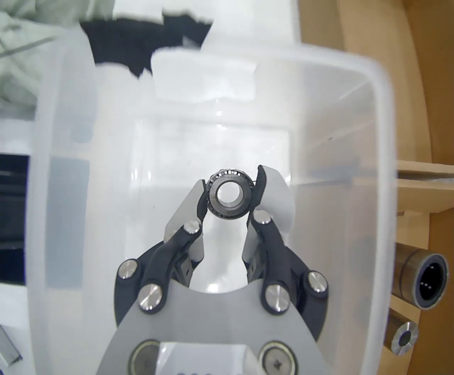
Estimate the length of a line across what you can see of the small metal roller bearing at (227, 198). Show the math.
True size ≈ 3.6 cm
Opposite edges: (224, 218), (233, 169)
Size in the image = √((233 - 224)² + (218 - 169)²) = 50 px
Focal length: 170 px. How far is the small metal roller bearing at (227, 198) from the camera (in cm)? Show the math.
Depth = focal length × true size / size in the image = 170 × 3.6 / 50 = 12.2 cm
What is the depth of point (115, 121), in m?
0.170
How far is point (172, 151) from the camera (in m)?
0.176
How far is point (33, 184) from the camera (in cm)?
7.4
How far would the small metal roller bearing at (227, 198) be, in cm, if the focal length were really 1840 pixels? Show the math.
Depth = focal length × true size / size in the image = 1840 × 3.6 / 50 = 132.5 cm
